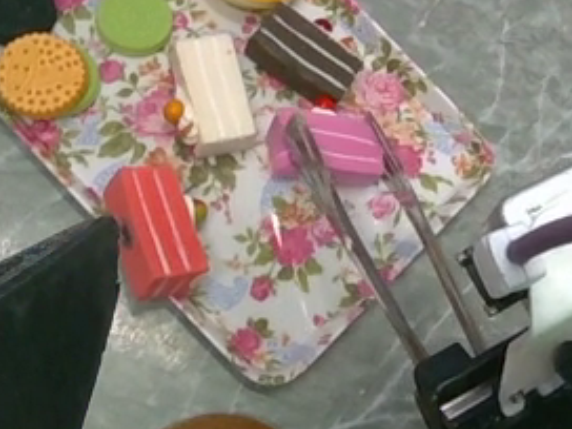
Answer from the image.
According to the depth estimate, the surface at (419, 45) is 55 centimeters from the camera.
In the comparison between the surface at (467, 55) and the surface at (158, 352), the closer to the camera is the surface at (158, 352).
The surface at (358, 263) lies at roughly 49 centimeters from the camera.
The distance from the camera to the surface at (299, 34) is 49 centimeters.
